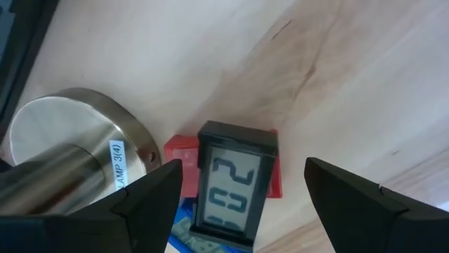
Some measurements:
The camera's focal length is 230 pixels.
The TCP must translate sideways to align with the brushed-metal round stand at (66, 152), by 0.100m to the left.
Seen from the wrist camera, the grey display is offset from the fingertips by 0.008m to the left.
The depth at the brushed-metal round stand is 0.127m.
